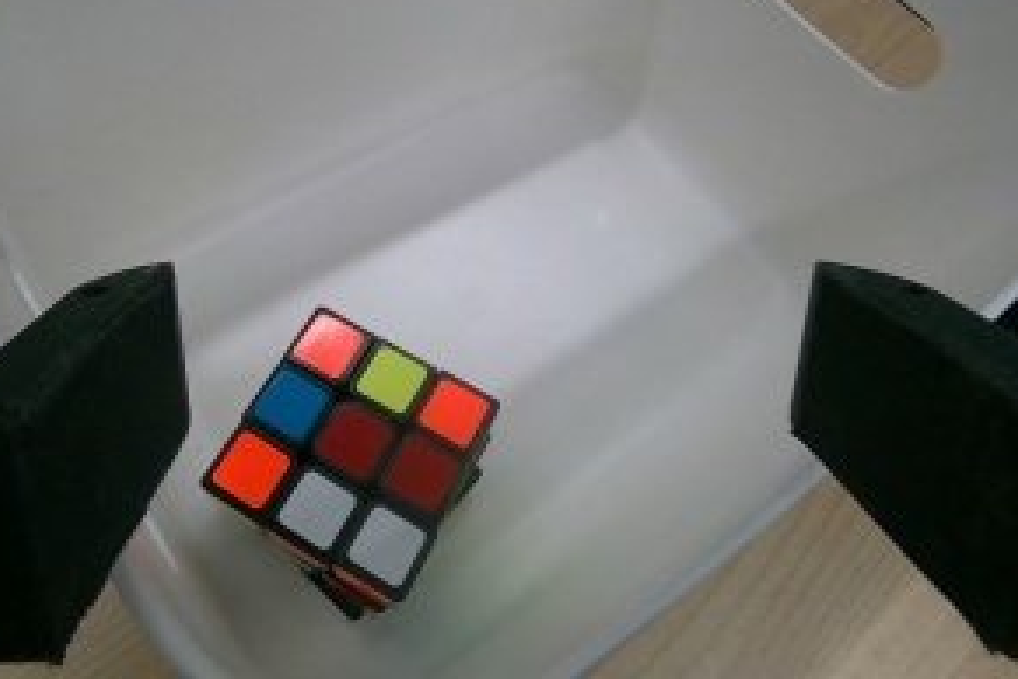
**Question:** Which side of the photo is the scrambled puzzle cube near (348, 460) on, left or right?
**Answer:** left

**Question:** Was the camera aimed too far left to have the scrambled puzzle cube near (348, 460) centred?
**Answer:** no

